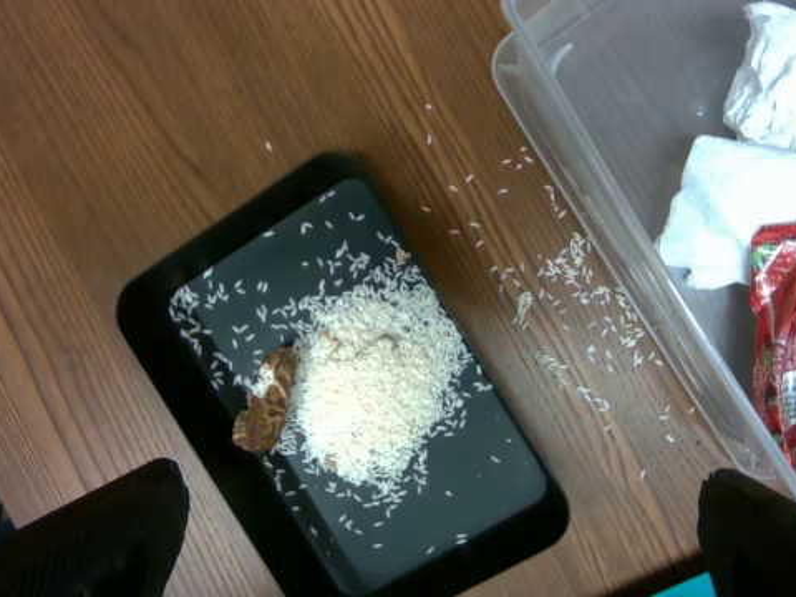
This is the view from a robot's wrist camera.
- How far in front of the tool tip does the brown scrap sit along the approach axis, ignoring sideways offset in metres? A rough figure will do.
- 0.21 metres
- Determine if the brown scrap is positioned left of the end effector.
- Yep
